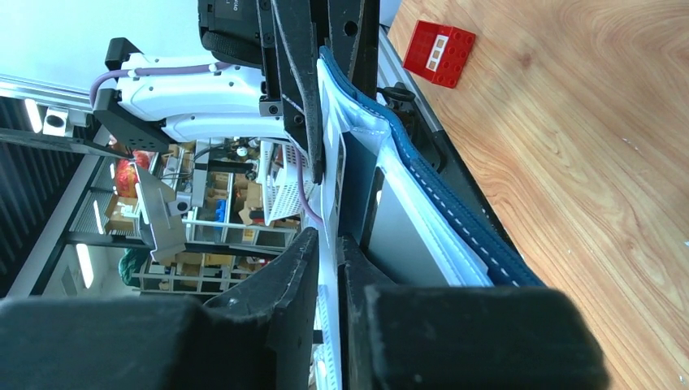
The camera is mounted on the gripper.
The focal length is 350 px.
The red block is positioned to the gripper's right.
